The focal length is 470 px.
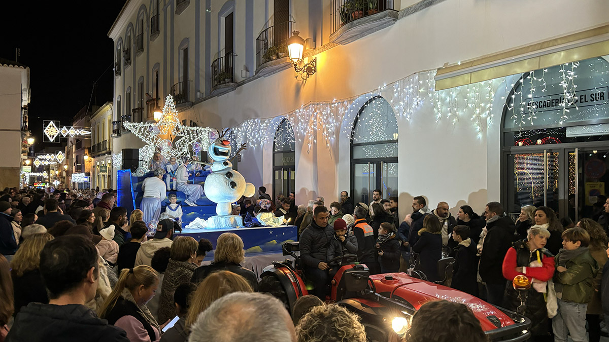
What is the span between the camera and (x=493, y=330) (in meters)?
4.21

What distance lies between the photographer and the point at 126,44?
3484 cm

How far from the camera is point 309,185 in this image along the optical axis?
14.2m

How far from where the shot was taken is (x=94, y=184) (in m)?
46.8

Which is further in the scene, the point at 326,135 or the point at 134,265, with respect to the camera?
the point at 326,135

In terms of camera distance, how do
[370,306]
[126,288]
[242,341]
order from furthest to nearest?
[370,306]
[126,288]
[242,341]

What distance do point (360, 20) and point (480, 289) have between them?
6.60 m

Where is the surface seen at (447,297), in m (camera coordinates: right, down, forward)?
(1.47, 1.29, 4.77)

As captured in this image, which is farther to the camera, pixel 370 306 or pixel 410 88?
pixel 410 88

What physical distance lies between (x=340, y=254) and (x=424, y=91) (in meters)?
5.09

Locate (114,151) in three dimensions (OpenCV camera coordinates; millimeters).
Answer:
(-14446, -1466, 35406)

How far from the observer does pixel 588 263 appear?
5059 millimetres

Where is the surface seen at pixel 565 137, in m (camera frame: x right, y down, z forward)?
(4.37, -0.57, 7.81)

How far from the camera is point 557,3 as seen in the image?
7438 millimetres

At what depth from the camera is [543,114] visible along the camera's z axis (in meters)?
8.14

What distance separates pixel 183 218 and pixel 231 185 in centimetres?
162

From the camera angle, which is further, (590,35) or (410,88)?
(410,88)

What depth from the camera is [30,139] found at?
36.3 m

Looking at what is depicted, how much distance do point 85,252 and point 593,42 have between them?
6907 millimetres

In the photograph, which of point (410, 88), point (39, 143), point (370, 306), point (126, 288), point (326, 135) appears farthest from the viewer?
point (39, 143)

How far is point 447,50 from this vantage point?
9.39 metres

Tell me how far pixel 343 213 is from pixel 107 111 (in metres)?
36.0

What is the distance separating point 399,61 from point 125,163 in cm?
829
